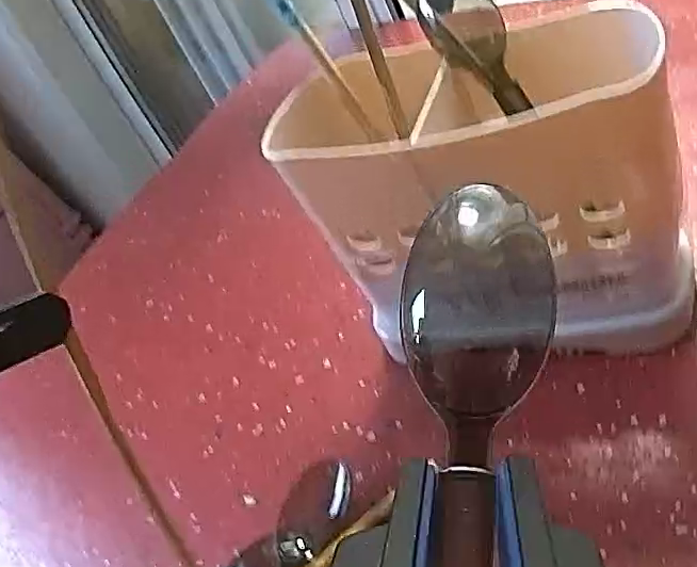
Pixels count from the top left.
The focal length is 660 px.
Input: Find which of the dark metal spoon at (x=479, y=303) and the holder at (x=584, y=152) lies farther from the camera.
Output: The holder
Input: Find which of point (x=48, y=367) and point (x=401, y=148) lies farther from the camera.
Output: Point (x=48, y=367)
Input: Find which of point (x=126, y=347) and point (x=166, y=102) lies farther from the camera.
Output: Point (x=166, y=102)
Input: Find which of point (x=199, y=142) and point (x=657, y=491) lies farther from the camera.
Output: Point (x=199, y=142)
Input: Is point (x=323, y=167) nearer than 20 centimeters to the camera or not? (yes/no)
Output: No
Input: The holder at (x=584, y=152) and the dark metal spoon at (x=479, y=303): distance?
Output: Approx. 10.2 centimeters
